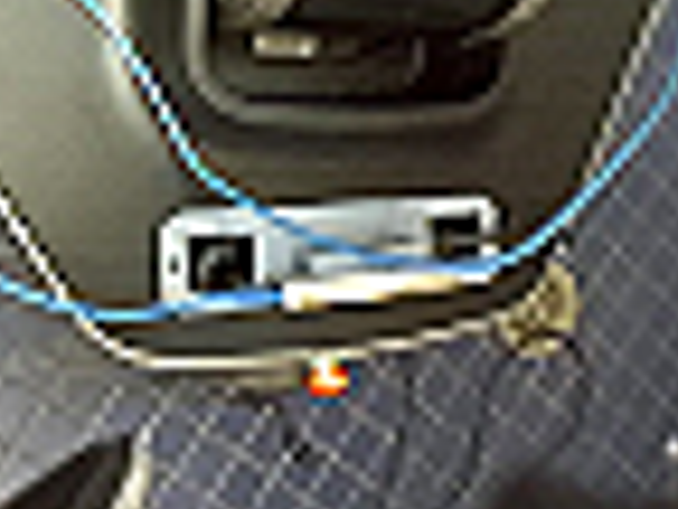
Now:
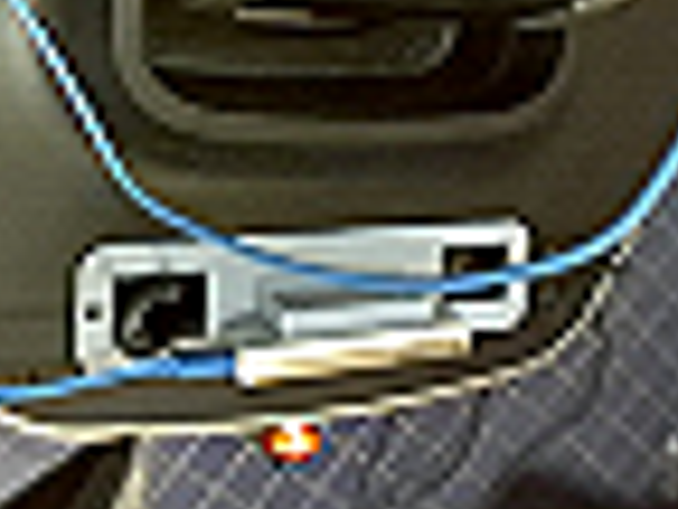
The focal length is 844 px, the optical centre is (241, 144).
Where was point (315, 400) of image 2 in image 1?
[348, 334]
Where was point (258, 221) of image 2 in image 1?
[291, 194]
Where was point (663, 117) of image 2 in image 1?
[587, 108]
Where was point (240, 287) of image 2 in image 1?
[279, 249]
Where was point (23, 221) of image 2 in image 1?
[121, 191]
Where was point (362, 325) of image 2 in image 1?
[376, 264]
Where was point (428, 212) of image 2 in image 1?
[416, 185]
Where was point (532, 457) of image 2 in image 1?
[531, 481]
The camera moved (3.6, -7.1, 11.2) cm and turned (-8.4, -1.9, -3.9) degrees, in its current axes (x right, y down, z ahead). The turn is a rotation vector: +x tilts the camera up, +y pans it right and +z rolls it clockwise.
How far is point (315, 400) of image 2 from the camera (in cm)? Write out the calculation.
Same point in image 1: (348, 334)
Lens distortion: small
Without the rotation = (348, 334) rotated by (8.4, 1.9, 3.9) degrees = (365, 216)
Parallax in y = 216 - 400 = -184 px
Pixels from centre = 216 - 144 = 72 px
Depth = (focal length * move down - pixels from centre * move ahead) / parallax = (844 * (-7.1) - 72 * 11.2) / (-184) = (-5992.4 - 806.4) / (-184) = -6798.8 / (-184) = 37.0 cm
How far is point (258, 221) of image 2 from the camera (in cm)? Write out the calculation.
Same point in image 1: (291, 194)
Lens distortion: small
Without the rotation = (291, 194) rotated by (8.4, 1.9, 3.9) degrees = (320, 74)
Parallax in y = 74 - 221 = -147 px
Pixels from centre = 74 - 144 = -70 px
Depth = (focal length * move down - pixels from centre * move ahead) / parallax = (844 * (-7.1) - (-70) * 11.2) / (-147) = (-5992.4 - (-784)) / (-147) = -5208.4 / (-147) = 35.4 cm
